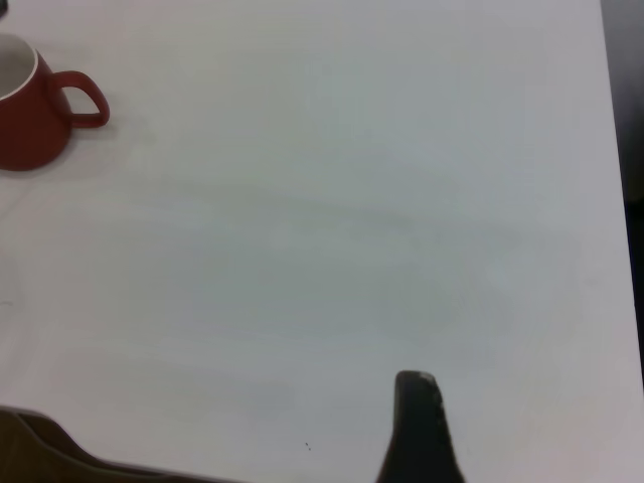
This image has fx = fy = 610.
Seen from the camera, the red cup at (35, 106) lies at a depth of 19.3in.
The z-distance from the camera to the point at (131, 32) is 24.7in.
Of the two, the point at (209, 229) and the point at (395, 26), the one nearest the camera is the point at (209, 229).
